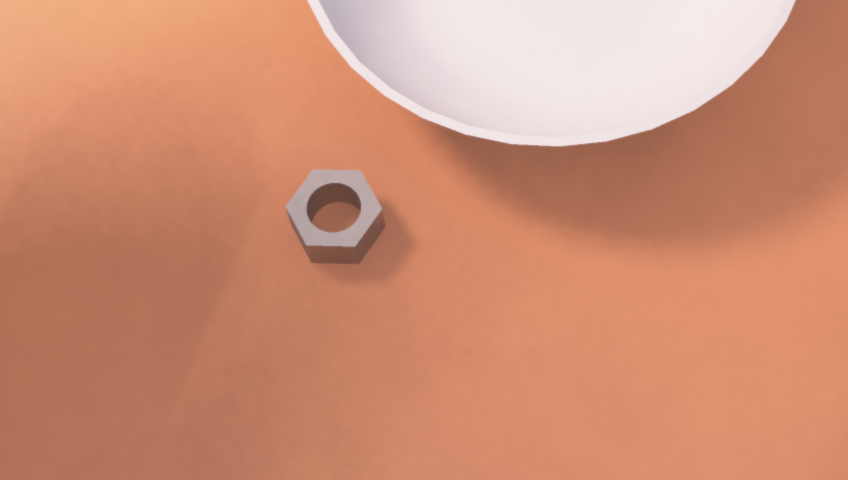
What depth would a depth sensor at the camera report for the spot at [374, 39] (m)?
Answer:
The distance between the lens and the spot at [374, 39] is 0.563 m.
Compute the depth of the spot at [437, 351] in camera coordinates. Report lengths in m.
Answer:
Seen from the camera, the spot at [437, 351] lies at a depth of 0.540 m.
Give me the range from the camera to the nut @ [324, 194]. Report lengths in m.
Answer:
The distance between the camera and the nut @ [324, 194] comes out to 0.555 m.
I'm checking: the spot at [679, 14] further than 1 m from the camera? (Y/N)
Answer:
N
The spot at [611, 95] is how far from the camera (m)?
Answer:
The camera is separated from the spot at [611, 95] by 0.563 m.
What distance separates the spot at [166, 95] from the camera (m)?
Answer:
From the lens, the spot at [166, 95] is about 0.582 m away.
Find the distance between the spot at [383, 48] and the camera. Report lengths in m.
Answer:
In camera coordinates, the spot at [383, 48] has a depth of 0.563 m.
